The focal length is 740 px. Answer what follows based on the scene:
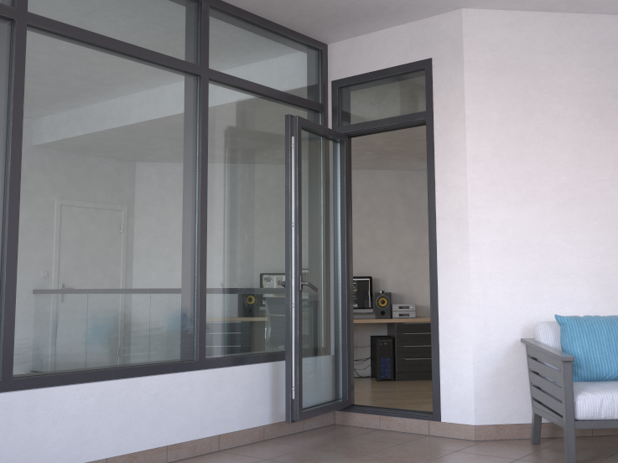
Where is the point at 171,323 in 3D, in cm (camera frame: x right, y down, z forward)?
(-82, 55, 450)

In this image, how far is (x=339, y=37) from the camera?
221 inches

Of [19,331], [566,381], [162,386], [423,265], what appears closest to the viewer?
[19,331]

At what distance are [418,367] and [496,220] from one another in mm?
4483

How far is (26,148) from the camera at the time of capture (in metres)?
3.85

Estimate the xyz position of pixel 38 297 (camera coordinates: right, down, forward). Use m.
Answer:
(-1.37, 0.33, 3.86)

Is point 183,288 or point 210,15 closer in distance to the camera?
point 183,288

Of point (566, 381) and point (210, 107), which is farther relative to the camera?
point (210, 107)

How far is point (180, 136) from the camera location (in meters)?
4.63

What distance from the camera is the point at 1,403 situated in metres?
3.62

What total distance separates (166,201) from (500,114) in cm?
229

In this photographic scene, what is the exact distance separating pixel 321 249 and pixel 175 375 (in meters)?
1.41

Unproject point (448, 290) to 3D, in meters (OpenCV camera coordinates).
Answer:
(0.94, 0.39, 4.97)

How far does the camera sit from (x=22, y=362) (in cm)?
378

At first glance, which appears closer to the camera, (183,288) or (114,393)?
(114,393)

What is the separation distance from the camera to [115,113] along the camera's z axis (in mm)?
4275

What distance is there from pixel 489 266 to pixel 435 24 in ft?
5.72

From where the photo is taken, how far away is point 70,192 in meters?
4.03

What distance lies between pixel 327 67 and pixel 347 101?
34 centimetres

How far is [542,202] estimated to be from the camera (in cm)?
495

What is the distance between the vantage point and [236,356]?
4.87 metres

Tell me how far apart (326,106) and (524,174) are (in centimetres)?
164

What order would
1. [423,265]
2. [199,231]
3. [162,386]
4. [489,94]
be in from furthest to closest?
[423,265] → [489,94] → [199,231] → [162,386]
